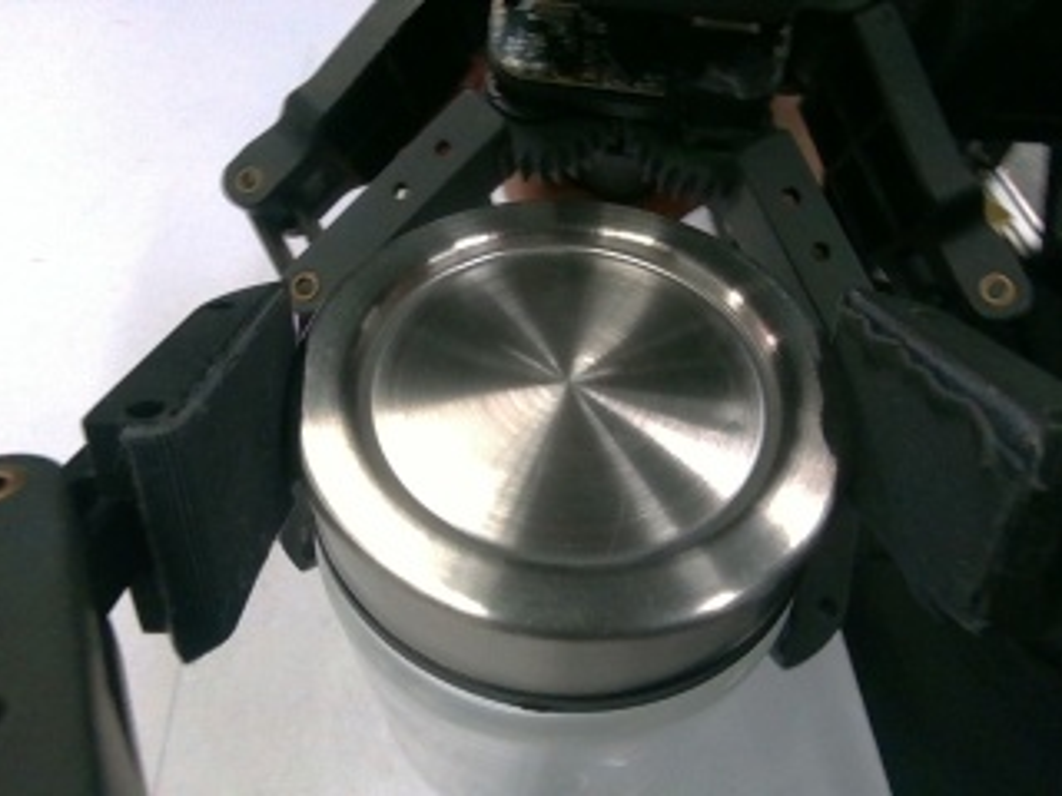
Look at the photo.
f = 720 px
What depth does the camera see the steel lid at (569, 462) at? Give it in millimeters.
85 mm
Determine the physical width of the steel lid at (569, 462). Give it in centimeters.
6.2 cm
